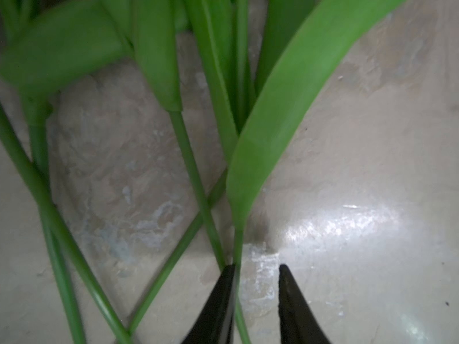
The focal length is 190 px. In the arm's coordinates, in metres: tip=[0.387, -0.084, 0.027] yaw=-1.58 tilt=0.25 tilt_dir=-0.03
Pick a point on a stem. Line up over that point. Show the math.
Stem: at (38, 132)
Where the gripper would land: (254, 257)
Gap right in the picture ≈ -0.090 m
Gap up in the picture ≈ 0.065 m
Picture right, in the arm's axes = (cos(yaw), sin(yaw)) = (cos(-1.58), sin(-1.58)) = (-0.009, -1.000)
Picture up, in the arm's axes = (-sin(yaw), cos(yaw)) = (1.000, -0.009)
Move = gap right × picture right + gap up × picture up = -0.090 × (-0.009, -1.000) + 0.065 × (1.000, -0.009) = (0.066, 0.089) m
Goal = tip + move = (0.387, -0.084) + (0.066, 0.089) = (0.453, 0.005) m
Distance to move = √(0.066² + 0.089²) = 0.111 m
Already lined up (within 0.02 m)? 0.111 ≥ 0.02, so no
